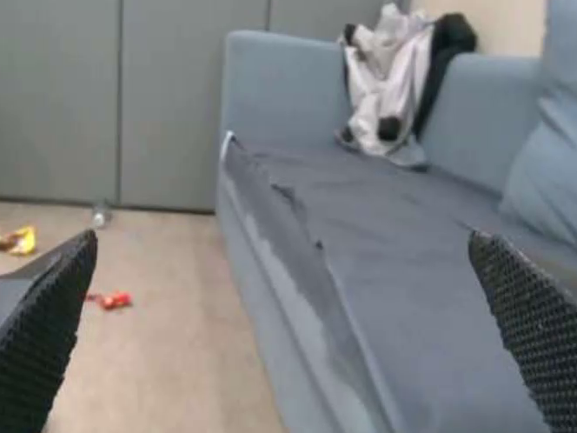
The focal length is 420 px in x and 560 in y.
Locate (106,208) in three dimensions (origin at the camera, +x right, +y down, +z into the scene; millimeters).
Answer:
(-758, -27, 1703)

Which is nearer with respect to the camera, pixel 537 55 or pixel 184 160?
pixel 537 55

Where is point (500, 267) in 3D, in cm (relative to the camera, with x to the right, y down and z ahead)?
(5.6, 1.0, 11.9)

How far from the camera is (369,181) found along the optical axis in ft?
3.77

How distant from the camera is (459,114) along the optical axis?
4.508ft

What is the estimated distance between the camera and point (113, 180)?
69.04 inches

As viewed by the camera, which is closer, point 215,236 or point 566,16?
point 566,16

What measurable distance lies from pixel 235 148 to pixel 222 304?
370 millimetres

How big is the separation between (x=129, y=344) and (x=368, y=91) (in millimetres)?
1089

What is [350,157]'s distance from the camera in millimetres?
1409

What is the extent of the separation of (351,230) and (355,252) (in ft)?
0.31

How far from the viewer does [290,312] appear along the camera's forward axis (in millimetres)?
730

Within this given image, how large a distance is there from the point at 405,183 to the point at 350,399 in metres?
0.75

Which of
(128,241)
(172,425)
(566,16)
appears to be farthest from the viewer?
(128,241)

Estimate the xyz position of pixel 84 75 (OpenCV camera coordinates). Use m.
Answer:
(-0.804, -0.419, 1.617)

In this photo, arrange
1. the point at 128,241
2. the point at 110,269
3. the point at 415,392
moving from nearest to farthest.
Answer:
the point at 415,392 → the point at 110,269 → the point at 128,241

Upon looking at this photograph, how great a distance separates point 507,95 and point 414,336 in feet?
3.03

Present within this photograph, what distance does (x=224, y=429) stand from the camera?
76.5 centimetres

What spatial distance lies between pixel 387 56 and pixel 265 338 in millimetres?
1047

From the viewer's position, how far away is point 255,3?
173.7 cm

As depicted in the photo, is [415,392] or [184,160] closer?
[415,392]

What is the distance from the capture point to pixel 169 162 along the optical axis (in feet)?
5.91

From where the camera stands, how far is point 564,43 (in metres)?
1.01
